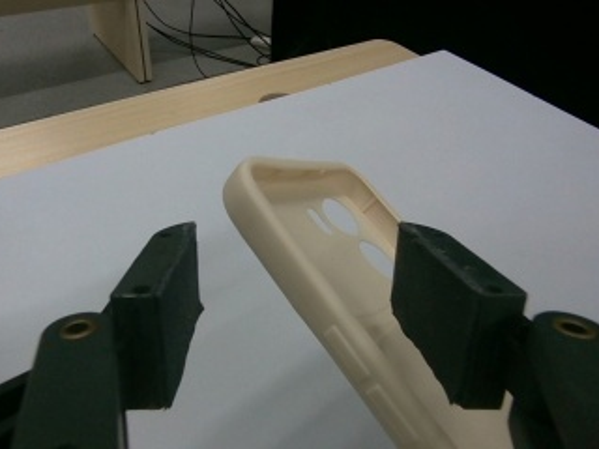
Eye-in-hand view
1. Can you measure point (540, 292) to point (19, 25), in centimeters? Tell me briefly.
The estimated distance from point (19, 25) to point (540, 292) is 243.9 cm.
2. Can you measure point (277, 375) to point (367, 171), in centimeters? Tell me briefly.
The estimated distance from point (367, 171) to point (277, 375) is 19.7 cm.
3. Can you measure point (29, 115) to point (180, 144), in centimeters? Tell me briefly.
The estimated distance from point (180, 144) to point (29, 115) is 143.8 cm.
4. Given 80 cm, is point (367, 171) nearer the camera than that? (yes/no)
yes
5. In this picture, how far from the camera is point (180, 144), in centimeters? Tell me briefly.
The range from the camera to point (180, 144) is 33.6 cm.
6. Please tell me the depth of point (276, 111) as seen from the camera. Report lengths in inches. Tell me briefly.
Point (276, 111) appears at a camera distance of 15.3 in.
